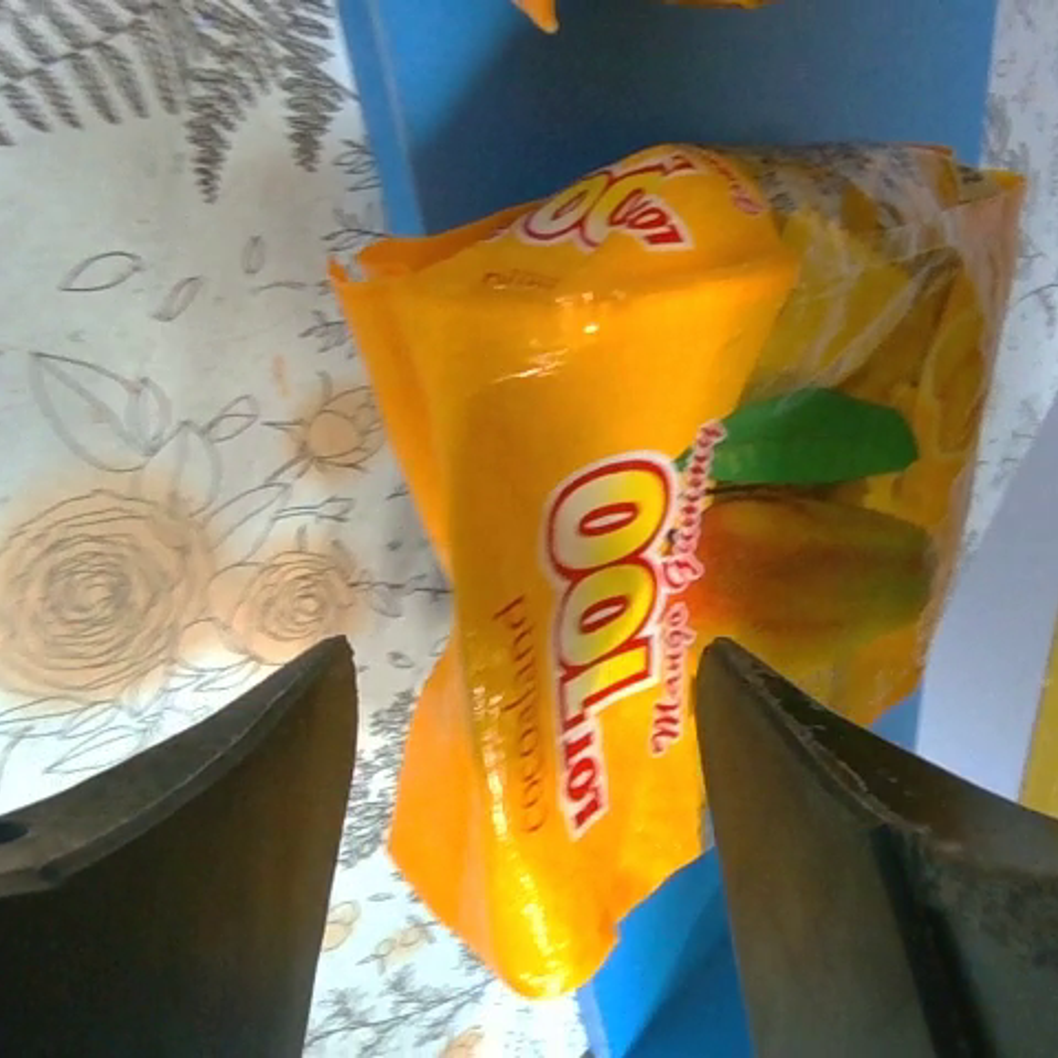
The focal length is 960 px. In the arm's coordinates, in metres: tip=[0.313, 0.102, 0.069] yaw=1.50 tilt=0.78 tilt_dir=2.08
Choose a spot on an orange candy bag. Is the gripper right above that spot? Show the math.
Orange candy bag: at (622, 508)
Going straight down, the gripper lands at: (524, 657)
Error right in the picture ≈ 0.011 m
Error up in the picture ≈ 0.025 m
Picture right, in the arm's axes = (cos(yaw), sin(yaw)) = (cos(1.50), sin(1.50)) = (0.071, 0.997)
Picture up, in the arm's axes = (-sin(yaw), cos(yaw)) = (-0.997, 0.071)
Move = error right × picture right + error up × picture up = 0.011 × (0.071, 0.997) + 0.025 × (-0.997, 0.071) = (-0.024, 0.013) m
Goal = tip + move = (0.313, 0.102) + (-0.024, 0.013) = (0.289, 0.115) m
Distance to move = √((-0.024)² + 0.013²) = 0.027 m
Lined up (within 0.02 m)? 0.027 ≥ 0.02, so no
